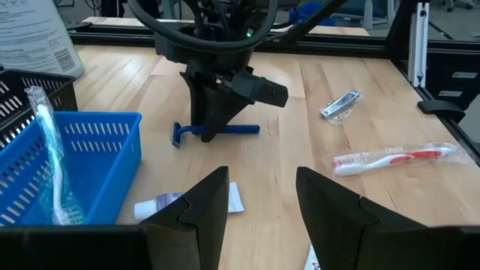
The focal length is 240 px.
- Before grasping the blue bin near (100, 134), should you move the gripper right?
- no
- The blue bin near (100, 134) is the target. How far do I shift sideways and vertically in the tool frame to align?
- 6.8 in left, then 1.4 in down
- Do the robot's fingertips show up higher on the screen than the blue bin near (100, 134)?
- no
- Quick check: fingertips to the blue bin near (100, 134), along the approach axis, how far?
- ~6.5 in
